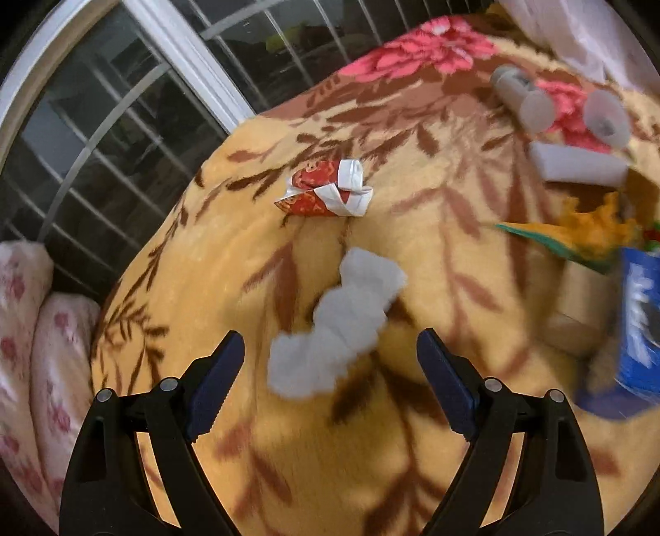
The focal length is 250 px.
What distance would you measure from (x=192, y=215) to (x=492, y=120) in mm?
369

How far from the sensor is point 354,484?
0.317ft

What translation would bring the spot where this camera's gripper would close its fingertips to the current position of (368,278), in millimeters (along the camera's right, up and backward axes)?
(23, 28, -22)

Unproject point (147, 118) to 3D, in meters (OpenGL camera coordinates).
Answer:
(-0.350, 0.284, -0.323)

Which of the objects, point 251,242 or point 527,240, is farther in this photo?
point 251,242

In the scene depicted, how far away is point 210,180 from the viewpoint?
309mm

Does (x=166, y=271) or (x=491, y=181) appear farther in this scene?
(x=166, y=271)

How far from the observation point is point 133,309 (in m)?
0.256

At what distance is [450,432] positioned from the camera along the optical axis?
0.097 meters

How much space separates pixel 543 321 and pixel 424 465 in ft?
0.333

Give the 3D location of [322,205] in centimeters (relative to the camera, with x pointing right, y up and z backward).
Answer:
(-0.7, 4.6, -18.1)

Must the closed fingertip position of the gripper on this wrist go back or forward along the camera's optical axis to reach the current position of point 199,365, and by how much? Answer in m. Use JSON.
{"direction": "back", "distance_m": 0.050}

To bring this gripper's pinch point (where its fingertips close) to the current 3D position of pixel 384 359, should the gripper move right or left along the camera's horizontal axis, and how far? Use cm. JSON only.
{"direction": "right", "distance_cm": 2.8}

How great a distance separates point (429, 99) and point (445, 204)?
17.9 centimetres

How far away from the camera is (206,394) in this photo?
7.2 centimetres

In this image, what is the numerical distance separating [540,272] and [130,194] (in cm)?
63.8

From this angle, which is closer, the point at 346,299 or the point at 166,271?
the point at 346,299

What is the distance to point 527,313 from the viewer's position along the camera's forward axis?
11.1 centimetres

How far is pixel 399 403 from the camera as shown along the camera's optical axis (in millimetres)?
113

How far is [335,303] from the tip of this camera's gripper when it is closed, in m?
0.026

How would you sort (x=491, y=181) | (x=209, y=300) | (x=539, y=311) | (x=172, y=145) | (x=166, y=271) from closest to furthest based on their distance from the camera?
(x=539, y=311)
(x=491, y=181)
(x=209, y=300)
(x=166, y=271)
(x=172, y=145)

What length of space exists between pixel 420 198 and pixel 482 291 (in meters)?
0.082

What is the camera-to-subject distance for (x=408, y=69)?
0.291m

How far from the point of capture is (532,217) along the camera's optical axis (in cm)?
13.1

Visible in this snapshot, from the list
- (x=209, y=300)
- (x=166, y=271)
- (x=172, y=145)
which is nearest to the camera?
(x=209, y=300)

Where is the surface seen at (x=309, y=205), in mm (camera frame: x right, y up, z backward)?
(-17, 47, -189)

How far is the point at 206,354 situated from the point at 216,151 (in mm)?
285
